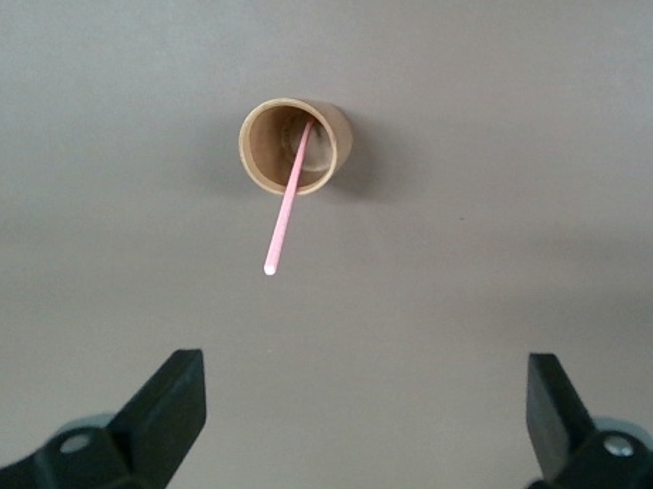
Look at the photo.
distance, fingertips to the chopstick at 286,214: 28 cm
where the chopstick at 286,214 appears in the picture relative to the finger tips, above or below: above
